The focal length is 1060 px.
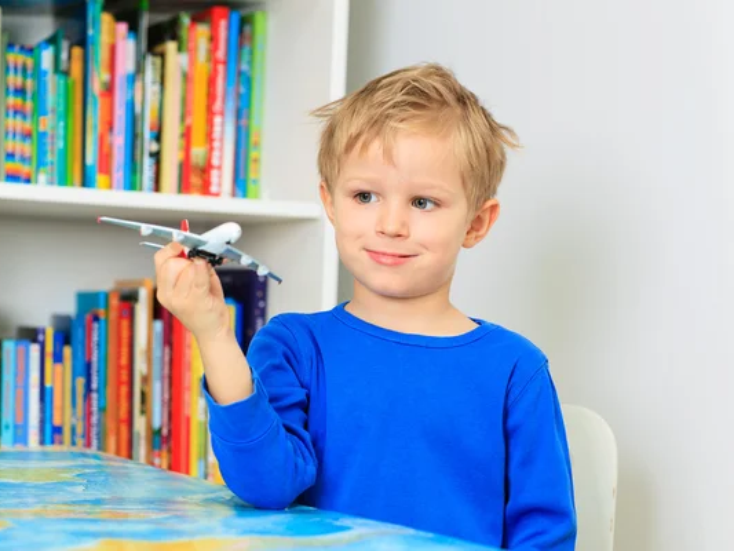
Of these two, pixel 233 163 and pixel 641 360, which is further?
pixel 233 163

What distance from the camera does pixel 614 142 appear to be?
1.25m

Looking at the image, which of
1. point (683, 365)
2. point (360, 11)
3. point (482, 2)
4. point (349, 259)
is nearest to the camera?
point (349, 259)

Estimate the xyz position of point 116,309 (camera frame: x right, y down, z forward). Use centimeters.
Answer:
(-39, 5, 167)

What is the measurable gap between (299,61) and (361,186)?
76 centimetres

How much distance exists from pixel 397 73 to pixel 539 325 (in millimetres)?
499

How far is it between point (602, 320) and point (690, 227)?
0.59ft

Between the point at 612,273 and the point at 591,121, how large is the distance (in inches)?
7.5

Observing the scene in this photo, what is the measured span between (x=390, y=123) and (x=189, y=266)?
0.88 ft

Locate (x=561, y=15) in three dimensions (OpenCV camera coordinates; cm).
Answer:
(25, -33, 136)

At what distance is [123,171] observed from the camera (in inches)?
63.9

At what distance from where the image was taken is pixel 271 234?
1714mm

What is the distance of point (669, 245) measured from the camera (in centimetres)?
117

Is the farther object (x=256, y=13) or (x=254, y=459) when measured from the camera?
(x=256, y=13)

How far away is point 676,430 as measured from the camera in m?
1.15

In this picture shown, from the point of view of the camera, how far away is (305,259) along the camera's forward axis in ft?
5.28

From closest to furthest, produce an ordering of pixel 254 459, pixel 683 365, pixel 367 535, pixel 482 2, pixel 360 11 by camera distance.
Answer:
pixel 367 535, pixel 254 459, pixel 683 365, pixel 482 2, pixel 360 11

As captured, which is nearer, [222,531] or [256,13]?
[222,531]

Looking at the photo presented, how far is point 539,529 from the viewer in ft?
2.98

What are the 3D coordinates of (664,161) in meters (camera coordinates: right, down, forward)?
(0.33, -0.13, 1.18)

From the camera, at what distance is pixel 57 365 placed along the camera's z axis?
1.65 meters

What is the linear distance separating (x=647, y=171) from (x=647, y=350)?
0.20 metres

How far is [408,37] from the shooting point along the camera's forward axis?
171 cm
